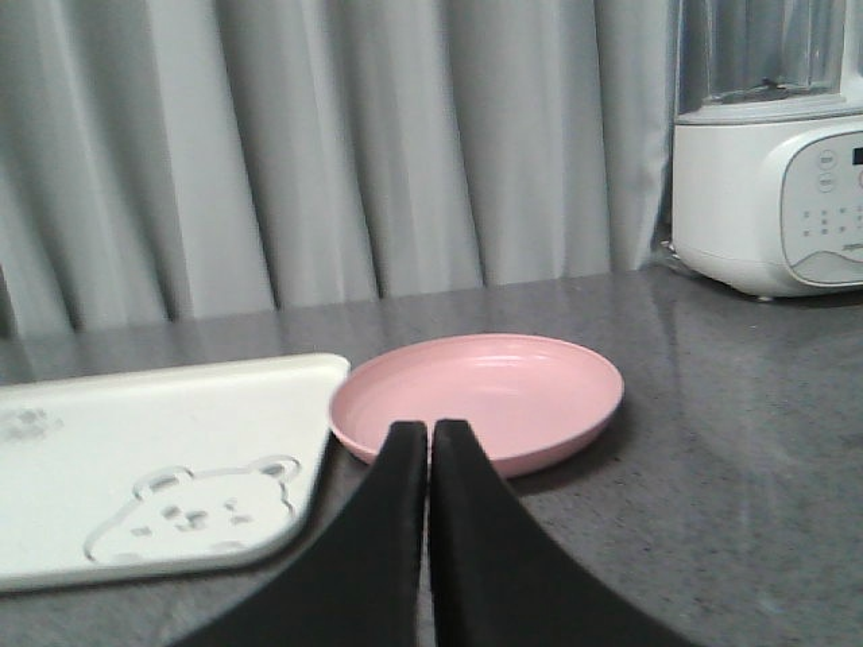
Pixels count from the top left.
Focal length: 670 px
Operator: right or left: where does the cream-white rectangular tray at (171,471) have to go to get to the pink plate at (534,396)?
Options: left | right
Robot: right
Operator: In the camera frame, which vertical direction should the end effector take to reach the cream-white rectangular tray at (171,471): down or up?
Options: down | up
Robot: down
